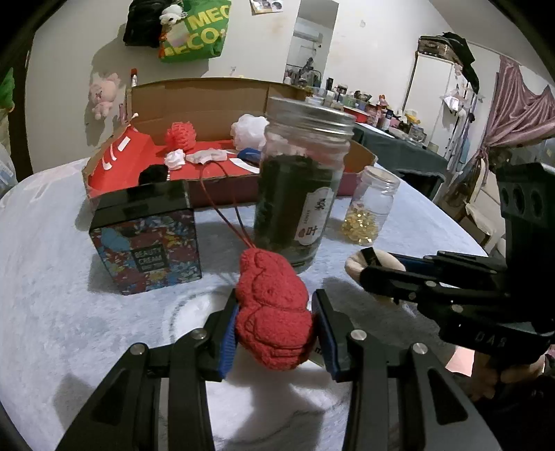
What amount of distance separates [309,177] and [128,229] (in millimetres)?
109

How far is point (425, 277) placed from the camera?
0.349ft

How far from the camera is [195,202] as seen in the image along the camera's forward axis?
0.20 m

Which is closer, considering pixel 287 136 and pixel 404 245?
pixel 287 136

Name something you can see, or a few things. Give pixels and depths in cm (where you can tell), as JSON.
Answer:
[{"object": "open cardboard box", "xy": [208, 101], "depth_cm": 33.6}, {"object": "pale fleece table", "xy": [69, 295]}, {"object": "red knit ball", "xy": [180, 135], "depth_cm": 28.9}, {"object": "red knitted plush", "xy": [272, 312], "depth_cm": 9.2}]

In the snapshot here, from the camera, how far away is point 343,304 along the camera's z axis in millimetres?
155

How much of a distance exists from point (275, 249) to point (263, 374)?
0.290 ft

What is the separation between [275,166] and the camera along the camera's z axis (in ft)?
0.41

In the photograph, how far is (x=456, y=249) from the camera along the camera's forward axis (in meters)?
0.25

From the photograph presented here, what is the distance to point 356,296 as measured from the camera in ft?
0.54

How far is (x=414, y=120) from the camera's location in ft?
4.32

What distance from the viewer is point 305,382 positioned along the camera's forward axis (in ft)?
0.35

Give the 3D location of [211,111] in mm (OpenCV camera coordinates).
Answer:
(-132, -257, 354)

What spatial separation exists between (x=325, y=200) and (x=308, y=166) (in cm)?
2.8

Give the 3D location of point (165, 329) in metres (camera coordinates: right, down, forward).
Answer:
(-0.073, 0.058, 0.116)

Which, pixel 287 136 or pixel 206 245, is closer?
pixel 287 136

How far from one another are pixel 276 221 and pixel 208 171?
18.4 cm

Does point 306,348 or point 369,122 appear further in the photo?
point 369,122
